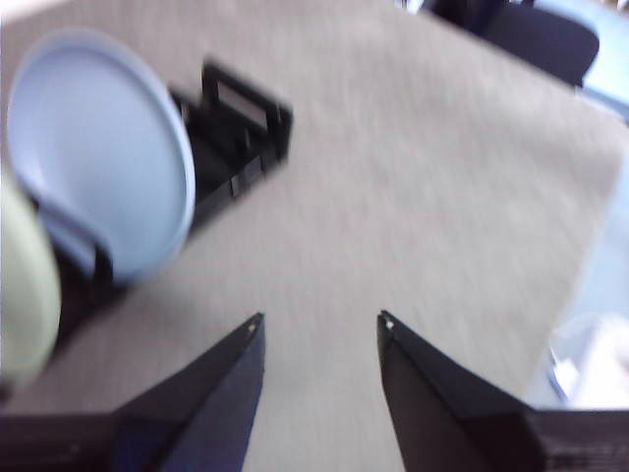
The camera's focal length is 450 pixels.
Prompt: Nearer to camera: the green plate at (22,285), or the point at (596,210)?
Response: The green plate at (22,285).

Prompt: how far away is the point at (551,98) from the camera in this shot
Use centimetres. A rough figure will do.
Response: 68cm.

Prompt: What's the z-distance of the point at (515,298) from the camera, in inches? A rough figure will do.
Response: 19in.

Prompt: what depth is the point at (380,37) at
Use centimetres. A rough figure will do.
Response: 70cm.

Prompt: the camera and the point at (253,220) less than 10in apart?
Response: No.

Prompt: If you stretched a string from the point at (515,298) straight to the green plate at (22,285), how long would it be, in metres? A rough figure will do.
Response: 0.44m.

